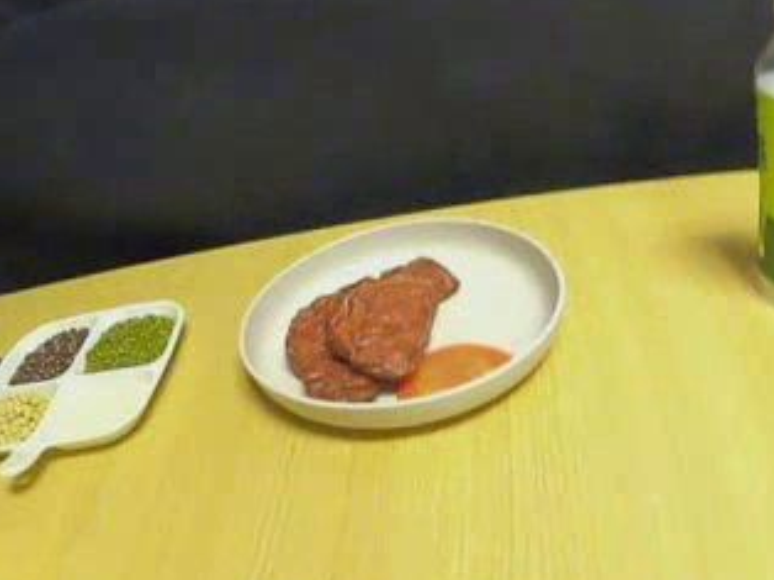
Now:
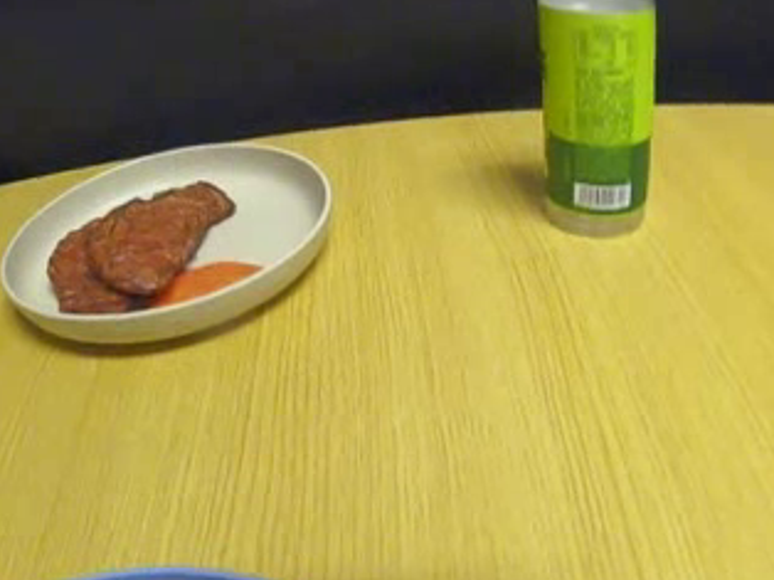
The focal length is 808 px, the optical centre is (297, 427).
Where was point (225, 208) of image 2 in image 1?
[450, 285]
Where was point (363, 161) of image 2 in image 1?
[573, 234]
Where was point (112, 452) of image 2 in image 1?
[385, 535]
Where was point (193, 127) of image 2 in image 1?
[393, 193]
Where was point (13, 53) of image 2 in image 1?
[208, 119]
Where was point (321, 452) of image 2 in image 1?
[589, 534]
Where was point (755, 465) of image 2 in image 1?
out of view
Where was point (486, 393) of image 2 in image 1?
[732, 473]
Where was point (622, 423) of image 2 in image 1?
out of view
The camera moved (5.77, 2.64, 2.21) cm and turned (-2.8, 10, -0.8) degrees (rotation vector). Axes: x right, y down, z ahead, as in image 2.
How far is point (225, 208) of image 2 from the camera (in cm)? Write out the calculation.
In image 1: (450, 285)
Lens distortion: too large to triangulate
Depth by eye ~ 48.7 cm
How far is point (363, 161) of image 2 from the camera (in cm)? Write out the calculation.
In image 1: (573, 234)
Lens distortion: too large to triangulate
Depth by eye ~ 54.0 cm
